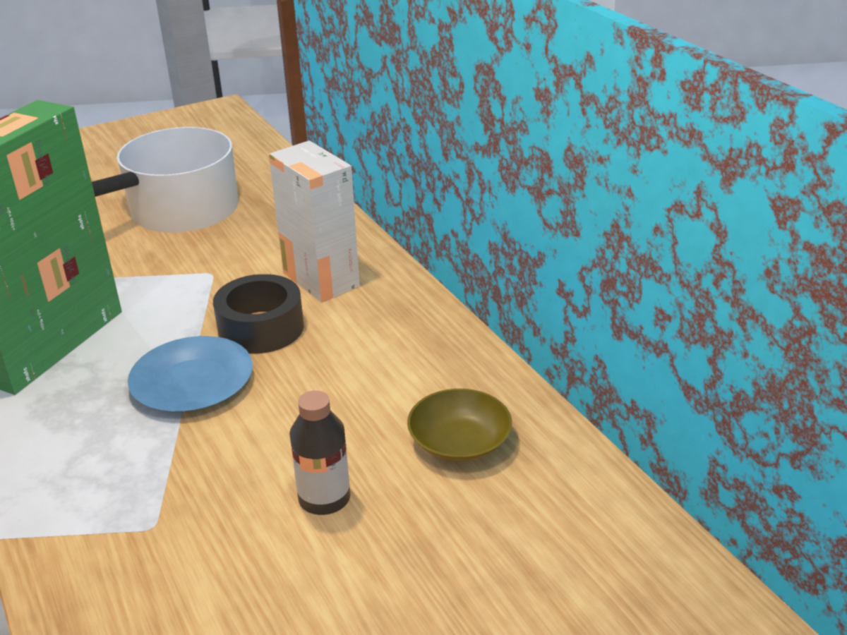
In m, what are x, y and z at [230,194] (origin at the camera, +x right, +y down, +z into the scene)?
(-0.293, -0.187, 1.516)

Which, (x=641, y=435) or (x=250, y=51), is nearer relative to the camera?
(x=641, y=435)

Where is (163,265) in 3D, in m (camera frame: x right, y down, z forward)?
(-0.367, -0.073, 1.410)

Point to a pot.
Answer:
(176, 192)

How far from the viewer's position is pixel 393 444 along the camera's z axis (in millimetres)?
1089

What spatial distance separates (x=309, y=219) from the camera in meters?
1.26

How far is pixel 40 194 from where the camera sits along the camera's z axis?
1137mm

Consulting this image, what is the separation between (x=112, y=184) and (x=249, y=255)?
0.706 feet

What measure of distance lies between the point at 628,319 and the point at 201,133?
0.75 meters

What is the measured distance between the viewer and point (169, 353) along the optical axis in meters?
1.22

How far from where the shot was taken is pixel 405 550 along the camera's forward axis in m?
0.96

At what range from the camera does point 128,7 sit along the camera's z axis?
361.5 centimetres

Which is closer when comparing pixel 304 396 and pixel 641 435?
pixel 304 396

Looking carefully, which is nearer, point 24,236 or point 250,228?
point 24,236

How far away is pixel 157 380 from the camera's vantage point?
118.4 cm

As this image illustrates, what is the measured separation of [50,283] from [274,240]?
363 mm

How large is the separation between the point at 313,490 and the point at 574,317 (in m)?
0.51

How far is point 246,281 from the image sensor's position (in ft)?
4.20
